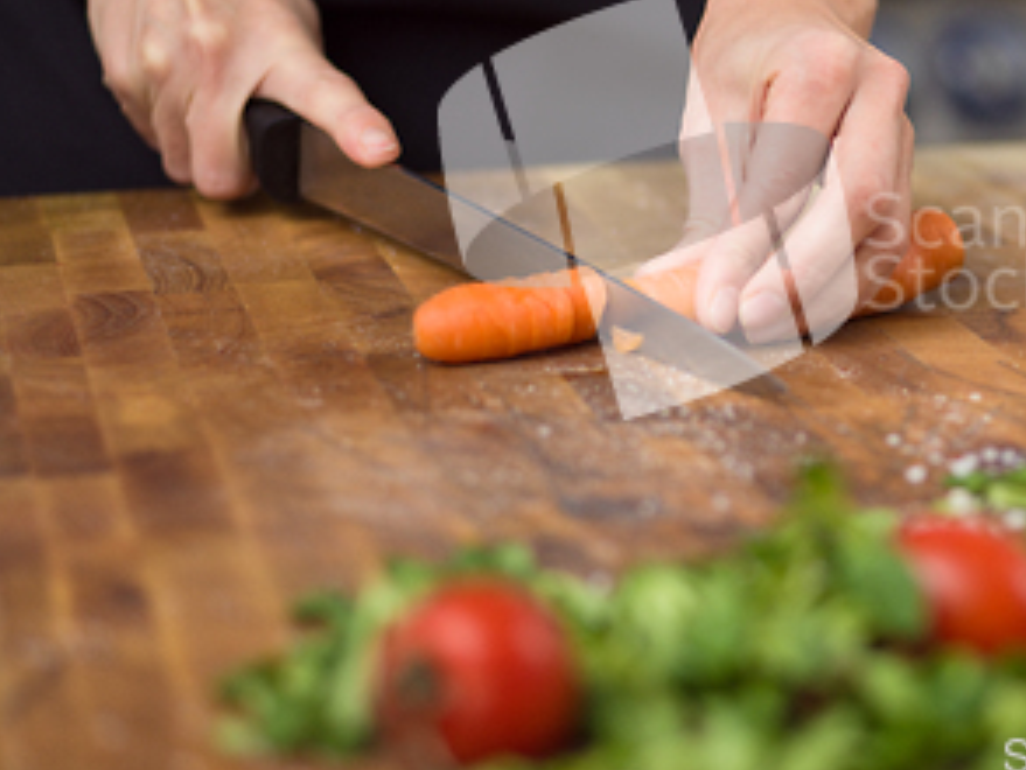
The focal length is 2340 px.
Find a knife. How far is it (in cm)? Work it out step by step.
Pixel: (498, 239)
Endpoints: (246, 127), (779, 386)
Apparent size = sqrt((779 - 246)^2 + (386 - 127)^2) = 593 px
Physical size ≈ 21.0 cm
Distance from the camera = focal length * physical size / apparent size = 2340 * 21.0 / 593 = 82.9 cm
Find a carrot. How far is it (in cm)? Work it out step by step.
Pixel: (576, 313)
Endpoints: (414, 327), (961, 257)
Apparent size = sqrt((961 - 414)^2 + (327 - 257)^2) = 551 px
Physical size ≈ 17.3 cm
Distance from the camera = focal length * physical size / apparent size = 2340 * 17.3 / 551 = 73.5 cm
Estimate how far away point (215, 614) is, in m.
0.585
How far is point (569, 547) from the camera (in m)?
0.623
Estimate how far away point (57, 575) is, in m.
0.598
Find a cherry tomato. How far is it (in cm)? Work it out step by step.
Pixel: (477, 673)
Endpoints: (383, 666), (576, 680)
Apparent size = sqrt((576 - 383)^2 + (680 - 666)^2) = 194 px
Physical size ≈ 4.3 cm
Distance from the camera = focal length * physical size / apparent size = 2340 * 4.3 / 194 = 51.9 cm
